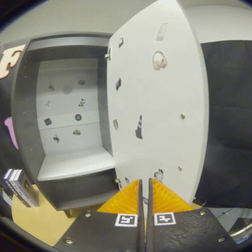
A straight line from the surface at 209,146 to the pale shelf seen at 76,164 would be 108.0 centimetres long.
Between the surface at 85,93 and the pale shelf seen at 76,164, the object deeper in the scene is the surface at 85,93.
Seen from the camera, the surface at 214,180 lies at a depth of 90.0 centimetres.
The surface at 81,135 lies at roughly 68.2 centimetres from the camera.
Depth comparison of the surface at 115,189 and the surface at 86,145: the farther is the surface at 86,145.
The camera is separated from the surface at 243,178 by 63.6 centimetres.
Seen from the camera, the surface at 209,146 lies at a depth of 96.8 centimetres.
